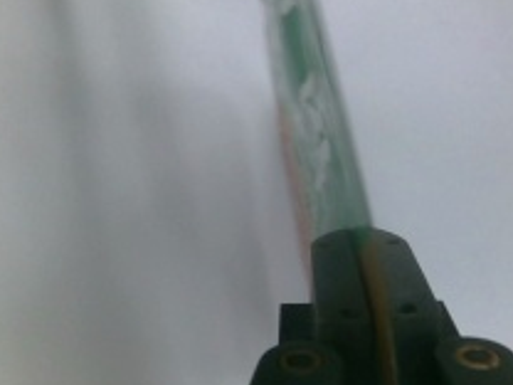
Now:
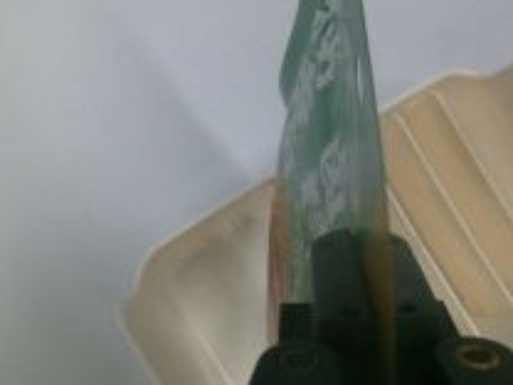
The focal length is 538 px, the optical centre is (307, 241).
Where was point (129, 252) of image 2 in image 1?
out of view
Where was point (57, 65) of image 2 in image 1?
hidden
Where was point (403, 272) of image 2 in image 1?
on the gripper
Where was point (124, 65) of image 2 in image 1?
hidden
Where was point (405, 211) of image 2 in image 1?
out of view
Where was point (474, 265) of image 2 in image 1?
out of view
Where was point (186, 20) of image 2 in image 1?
hidden
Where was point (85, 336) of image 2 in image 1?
out of view
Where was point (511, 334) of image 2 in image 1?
out of view
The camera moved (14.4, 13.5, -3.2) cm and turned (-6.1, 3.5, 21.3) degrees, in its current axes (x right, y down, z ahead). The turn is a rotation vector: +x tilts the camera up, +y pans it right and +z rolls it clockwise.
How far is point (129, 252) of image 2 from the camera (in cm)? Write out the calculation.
Same point in image 1: out of view, so can't triangulate
Depth by eye ≈ 32.7 cm
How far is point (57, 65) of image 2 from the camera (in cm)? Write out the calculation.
Same point in image 1: hidden, so can't triangulate
Depth by eye ≈ 32.5 cm
